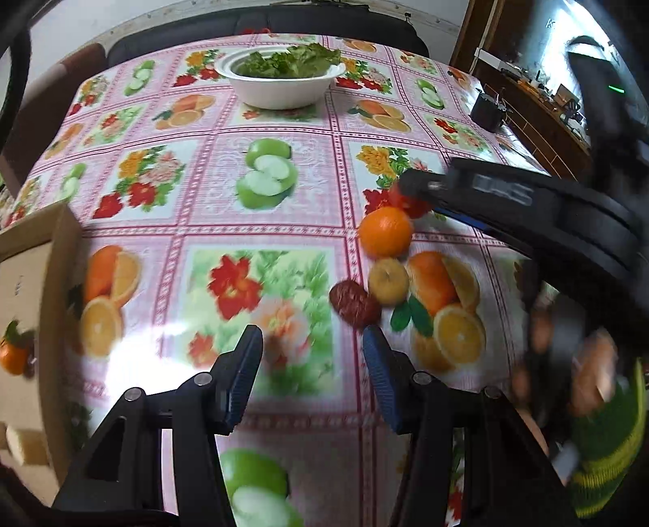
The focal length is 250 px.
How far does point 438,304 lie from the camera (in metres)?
0.154

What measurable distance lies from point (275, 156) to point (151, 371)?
192mm

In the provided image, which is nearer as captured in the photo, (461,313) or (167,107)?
(461,313)

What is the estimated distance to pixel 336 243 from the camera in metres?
0.169

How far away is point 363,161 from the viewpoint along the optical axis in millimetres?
212

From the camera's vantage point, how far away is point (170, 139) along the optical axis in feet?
0.688

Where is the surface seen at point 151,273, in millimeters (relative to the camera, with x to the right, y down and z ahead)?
(-110, 5, 145)

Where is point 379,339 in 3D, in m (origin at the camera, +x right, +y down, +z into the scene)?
(0.030, 0.032, 0.104)

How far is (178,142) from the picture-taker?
8.18 inches

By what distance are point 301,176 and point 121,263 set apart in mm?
157

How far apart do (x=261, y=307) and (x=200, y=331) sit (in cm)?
3.9

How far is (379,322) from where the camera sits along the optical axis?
0.476ft

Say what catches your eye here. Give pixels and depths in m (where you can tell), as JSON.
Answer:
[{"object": "cardboard box", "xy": [40, 260]}, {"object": "wrinkled dark red date", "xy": [352, 303], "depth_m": 0.136}, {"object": "yellow fruit", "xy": [388, 281], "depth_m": 0.140}, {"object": "black cup", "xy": [488, 110], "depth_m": 0.276}, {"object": "green striped sleeve", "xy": [608, 446]}, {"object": "red fruit", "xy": [415, 207], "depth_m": 0.157}]

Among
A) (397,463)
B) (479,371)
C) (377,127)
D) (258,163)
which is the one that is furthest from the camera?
(377,127)

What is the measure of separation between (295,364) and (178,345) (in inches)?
2.75

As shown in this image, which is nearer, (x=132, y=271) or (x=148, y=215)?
(x=132, y=271)

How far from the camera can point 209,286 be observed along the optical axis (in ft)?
0.479

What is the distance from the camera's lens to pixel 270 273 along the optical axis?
0.154 metres
